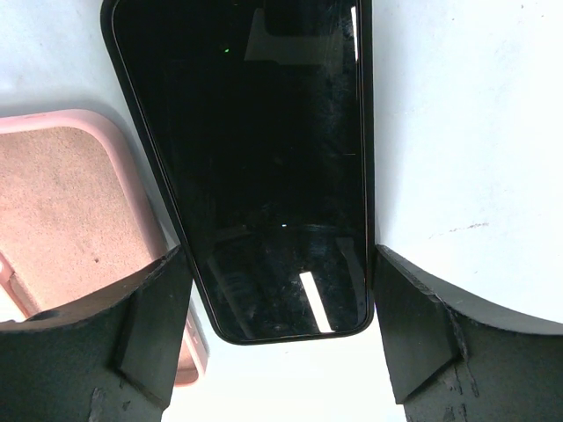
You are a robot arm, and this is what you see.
Q1. Find the distance between the spot at (245, 15) and the camera. Use inches. No need to be exact.
A1. 4

Q2. In terms of distance from the camera, does the spot at (259, 357) exceed the spot at (225, 212)? Yes or no?
A2. yes

Q3. Can you tell me whether the spot at (411, 251) or the spot at (84, 366) is closer to the camera?
A3. spot at (84, 366)

Q4. I'd like the distance from the camera to the spot at (106, 55). Use inches. No need to be exact.
A4. 4

Q5. Depth reading at the spot at (88, 44) in inches? No need to be exact.
A5. 4

